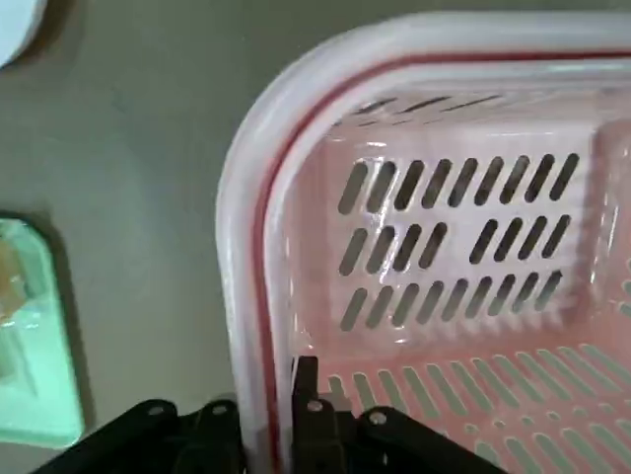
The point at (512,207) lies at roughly 28 centimetres from the camera.
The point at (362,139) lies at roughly 26 centimetres from the camera.
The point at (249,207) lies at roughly 8 centimetres from the camera.
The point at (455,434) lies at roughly 22 centimetres from the camera.
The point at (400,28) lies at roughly 8 centimetres from the camera.
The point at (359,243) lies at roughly 29 centimetres from the camera.
